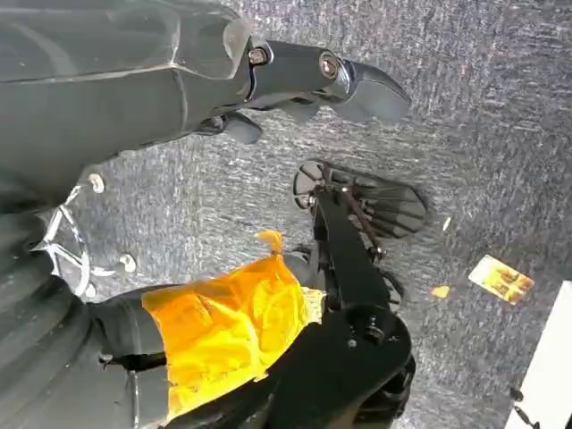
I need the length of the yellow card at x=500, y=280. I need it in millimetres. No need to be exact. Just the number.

90

